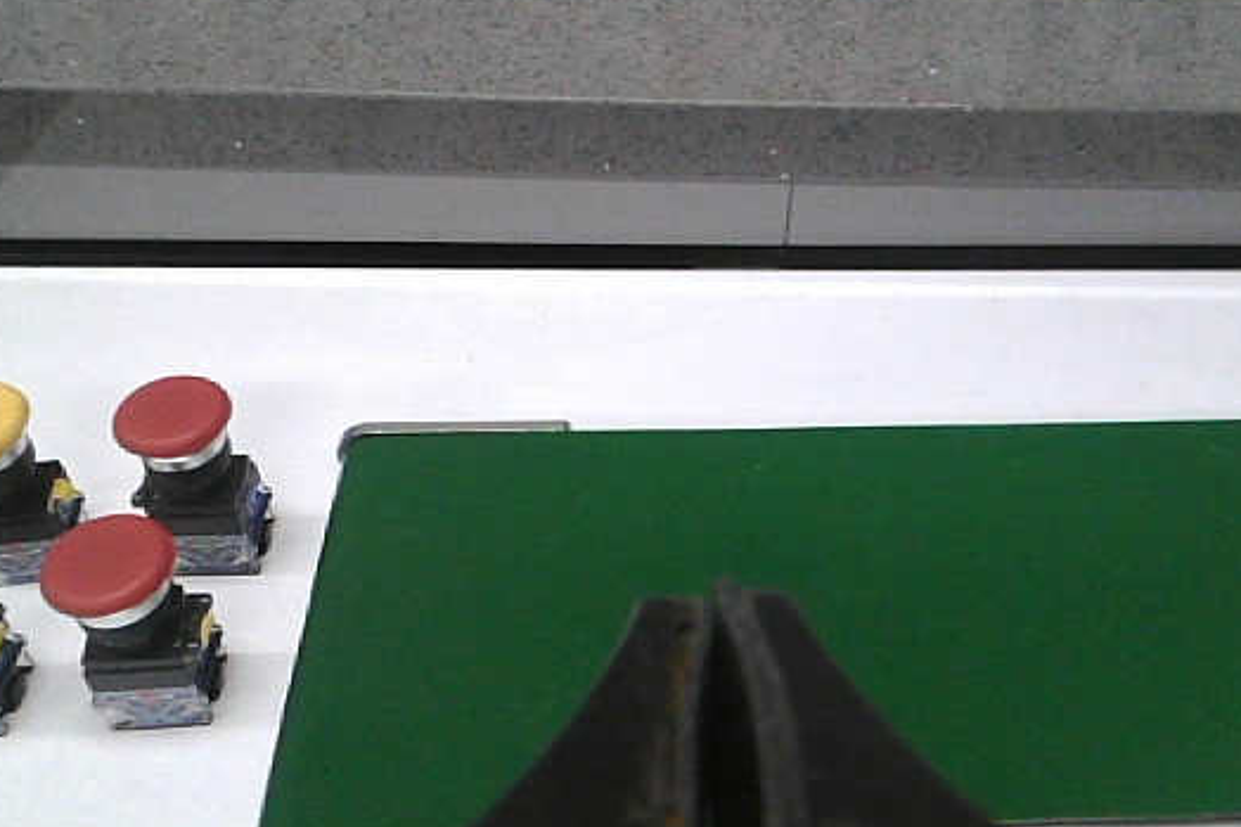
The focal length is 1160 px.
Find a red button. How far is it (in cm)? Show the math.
Position in the image: (169, 420)
Edges: (114, 418), (228, 418)
Span in pixels = 228 − 114 = 114 px
True span ≈ 3.7 cm
Distance = focal length × true span / span in pixels = 1160 × 3.7 / 114 = 37.6 cm
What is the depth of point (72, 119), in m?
0.52
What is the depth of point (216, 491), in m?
0.42
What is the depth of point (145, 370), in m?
0.52
